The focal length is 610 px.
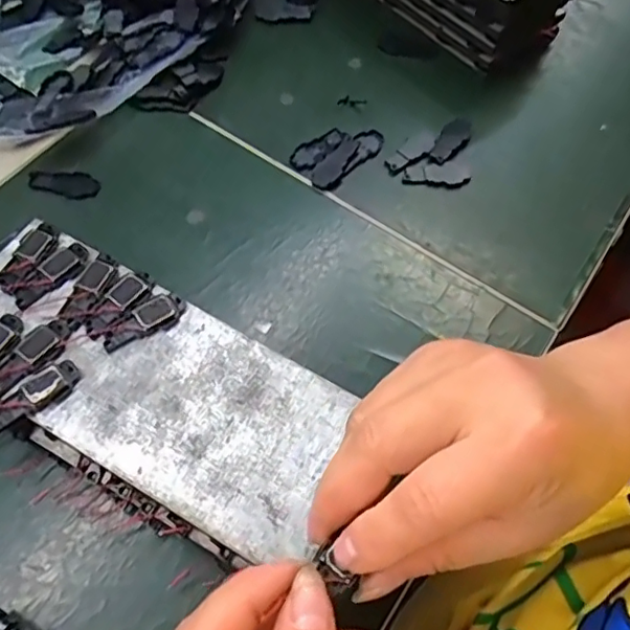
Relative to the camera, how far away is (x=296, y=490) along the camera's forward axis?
244 millimetres

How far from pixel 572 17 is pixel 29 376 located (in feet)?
1.358

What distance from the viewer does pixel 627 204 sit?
35.3 centimetres

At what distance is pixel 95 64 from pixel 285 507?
0.298m

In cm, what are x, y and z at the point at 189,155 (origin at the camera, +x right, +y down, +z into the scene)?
(-7.4, -9.4, 35.9)

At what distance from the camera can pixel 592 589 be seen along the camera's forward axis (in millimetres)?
288

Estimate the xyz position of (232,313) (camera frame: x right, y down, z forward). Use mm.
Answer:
(-42, -1, 310)

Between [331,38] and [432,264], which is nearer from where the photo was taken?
[432,264]

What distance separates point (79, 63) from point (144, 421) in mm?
246

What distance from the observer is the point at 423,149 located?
36.5cm

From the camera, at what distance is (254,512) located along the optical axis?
0.239 m

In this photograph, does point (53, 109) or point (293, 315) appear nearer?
point (293, 315)

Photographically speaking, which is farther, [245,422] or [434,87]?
[434,87]

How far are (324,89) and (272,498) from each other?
0.266 m

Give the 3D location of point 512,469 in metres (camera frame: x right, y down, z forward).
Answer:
(0.057, 0.045, 0.175)

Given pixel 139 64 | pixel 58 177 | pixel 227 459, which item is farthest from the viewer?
pixel 139 64

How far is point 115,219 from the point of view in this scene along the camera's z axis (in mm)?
334

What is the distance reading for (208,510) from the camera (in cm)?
23.8

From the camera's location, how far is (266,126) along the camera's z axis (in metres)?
0.375

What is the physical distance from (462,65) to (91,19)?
0.251 meters

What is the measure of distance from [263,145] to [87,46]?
0.131m

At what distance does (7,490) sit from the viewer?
265 millimetres

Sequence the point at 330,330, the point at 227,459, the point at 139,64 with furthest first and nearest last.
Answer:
the point at 139,64 → the point at 330,330 → the point at 227,459
